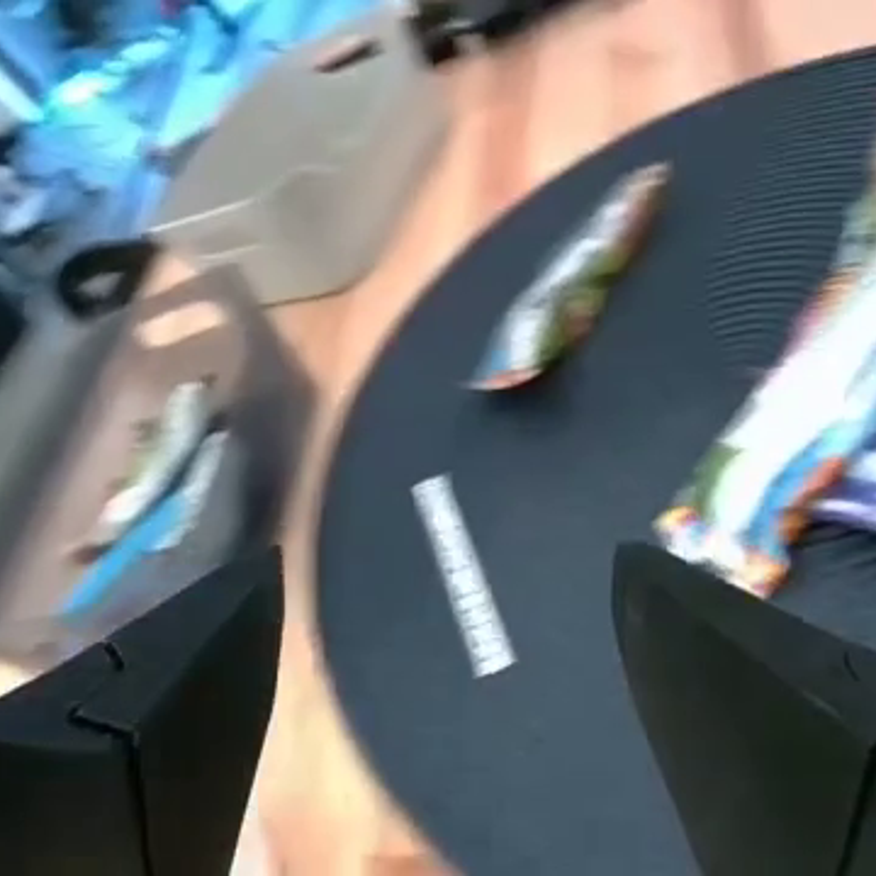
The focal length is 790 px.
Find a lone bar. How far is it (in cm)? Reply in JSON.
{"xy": [573, 276], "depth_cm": 34.6}
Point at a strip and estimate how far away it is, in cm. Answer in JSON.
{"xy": [463, 577], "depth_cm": 30.5}
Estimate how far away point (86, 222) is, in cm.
392.9
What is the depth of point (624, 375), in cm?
32.2
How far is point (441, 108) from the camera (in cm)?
53.7
